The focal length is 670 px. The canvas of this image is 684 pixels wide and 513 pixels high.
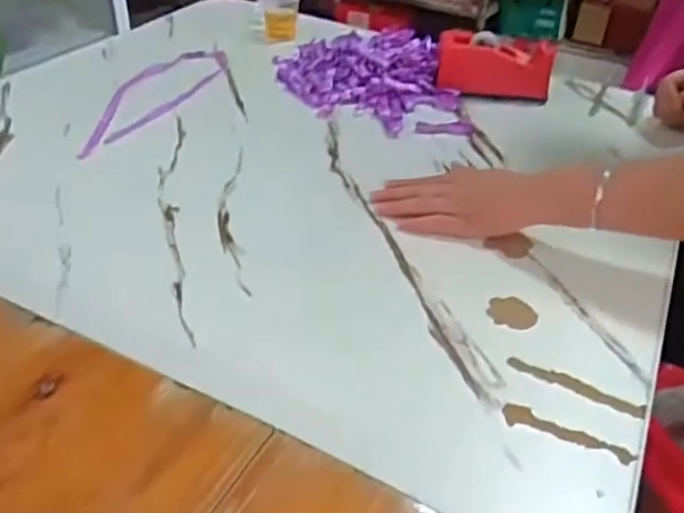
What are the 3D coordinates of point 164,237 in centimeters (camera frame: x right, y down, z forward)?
(-16.4, -1.8, 62.0)

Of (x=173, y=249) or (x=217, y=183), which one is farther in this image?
(x=217, y=183)

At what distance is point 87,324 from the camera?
51.7 centimetres

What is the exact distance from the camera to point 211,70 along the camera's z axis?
0.913m

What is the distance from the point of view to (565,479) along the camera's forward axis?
1.434 feet

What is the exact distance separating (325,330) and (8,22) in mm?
1690

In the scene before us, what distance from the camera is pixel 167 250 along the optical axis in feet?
1.981

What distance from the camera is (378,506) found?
0.365 m

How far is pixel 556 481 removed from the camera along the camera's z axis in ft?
1.428

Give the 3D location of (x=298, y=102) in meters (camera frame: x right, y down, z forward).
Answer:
(-0.056, -0.197, 0.858)

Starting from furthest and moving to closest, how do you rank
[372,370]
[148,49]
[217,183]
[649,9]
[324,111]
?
1. [649,9]
2. [148,49]
3. [324,111]
4. [217,183]
5. [372,370]

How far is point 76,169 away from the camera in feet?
2.301

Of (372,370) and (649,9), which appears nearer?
(372,370)

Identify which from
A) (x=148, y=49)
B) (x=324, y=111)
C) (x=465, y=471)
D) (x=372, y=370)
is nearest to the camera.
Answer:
(x=465, y=471)

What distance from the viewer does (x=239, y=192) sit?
683 mm

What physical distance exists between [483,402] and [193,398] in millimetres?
208

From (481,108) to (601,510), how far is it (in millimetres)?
579

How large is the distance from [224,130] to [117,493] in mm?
512

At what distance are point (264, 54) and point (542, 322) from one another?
0.603 metres

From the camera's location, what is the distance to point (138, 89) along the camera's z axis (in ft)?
2.804

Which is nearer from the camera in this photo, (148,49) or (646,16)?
(148,49)

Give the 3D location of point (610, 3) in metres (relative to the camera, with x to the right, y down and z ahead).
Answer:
(1.052, -0.991, 2.608)

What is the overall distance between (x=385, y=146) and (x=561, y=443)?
1.405ft
